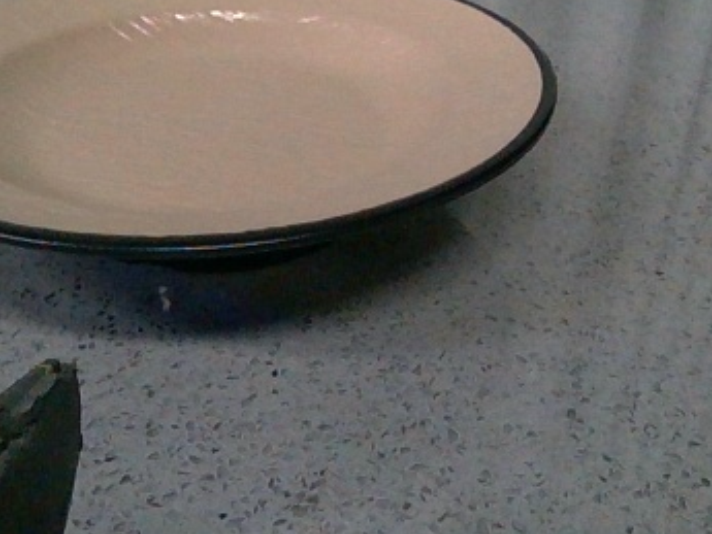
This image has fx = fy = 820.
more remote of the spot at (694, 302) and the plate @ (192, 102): the plate @ (192, 102)
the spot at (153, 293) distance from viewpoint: 243 millimeters
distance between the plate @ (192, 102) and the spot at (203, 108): 6 millimeters
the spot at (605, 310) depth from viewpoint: 245 millimeters
